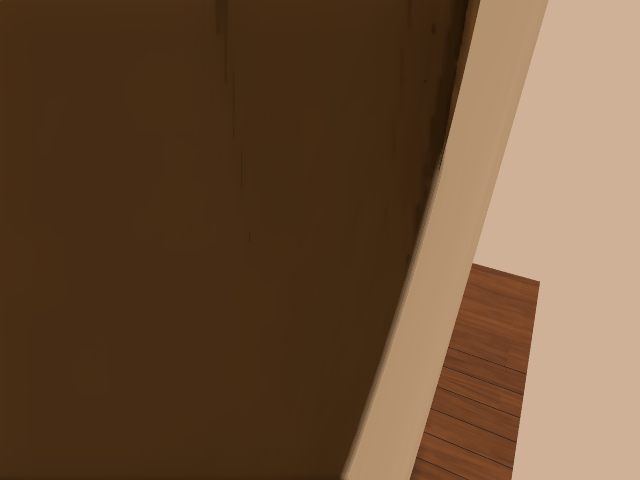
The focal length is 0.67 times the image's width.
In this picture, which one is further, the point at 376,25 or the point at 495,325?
the point at 495,325

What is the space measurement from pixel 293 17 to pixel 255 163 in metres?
0.087

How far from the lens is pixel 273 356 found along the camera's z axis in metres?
0.369

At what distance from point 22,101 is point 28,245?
0.045 meters

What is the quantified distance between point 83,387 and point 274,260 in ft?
0.525

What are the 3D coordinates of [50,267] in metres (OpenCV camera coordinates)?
(-0.094, 0.010, 0.151)

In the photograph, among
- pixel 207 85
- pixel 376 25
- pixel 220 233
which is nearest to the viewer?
pixel 207 85

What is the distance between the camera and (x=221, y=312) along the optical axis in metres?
0.268

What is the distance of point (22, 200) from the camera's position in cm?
13.6

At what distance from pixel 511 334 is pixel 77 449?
2669 mm

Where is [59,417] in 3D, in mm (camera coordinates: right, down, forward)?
(-103, 70, 173)

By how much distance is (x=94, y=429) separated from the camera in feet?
0.633

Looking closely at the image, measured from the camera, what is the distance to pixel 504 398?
2253 millimetres

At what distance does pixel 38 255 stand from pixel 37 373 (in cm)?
4.6

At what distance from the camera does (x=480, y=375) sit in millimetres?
2350

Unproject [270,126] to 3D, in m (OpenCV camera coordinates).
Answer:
(-0.030, -0.068, 0.262)

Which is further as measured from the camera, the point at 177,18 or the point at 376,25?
the point at 376,25

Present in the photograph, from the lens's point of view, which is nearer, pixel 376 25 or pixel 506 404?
pixel 376 25

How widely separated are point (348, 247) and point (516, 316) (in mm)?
2445

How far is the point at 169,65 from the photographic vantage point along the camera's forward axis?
176mm

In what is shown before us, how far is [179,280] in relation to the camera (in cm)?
22.1

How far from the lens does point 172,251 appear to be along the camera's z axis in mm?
209

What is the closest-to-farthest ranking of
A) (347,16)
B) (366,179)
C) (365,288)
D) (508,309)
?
(347,16) → (366,179) → (365,288) → (508,309)
